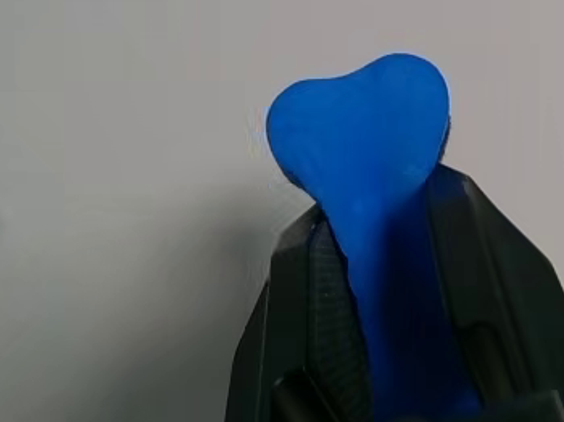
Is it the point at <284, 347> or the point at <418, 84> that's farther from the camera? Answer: point at <418, 84>
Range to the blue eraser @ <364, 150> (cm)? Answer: 12.4
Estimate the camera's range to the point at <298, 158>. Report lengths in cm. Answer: 12.5
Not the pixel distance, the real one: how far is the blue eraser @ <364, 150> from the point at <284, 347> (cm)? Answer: 4.5
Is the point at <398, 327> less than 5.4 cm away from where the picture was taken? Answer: nope
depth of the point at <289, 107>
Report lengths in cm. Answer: 12.7
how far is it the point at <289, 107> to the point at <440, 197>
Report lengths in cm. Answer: 3.6
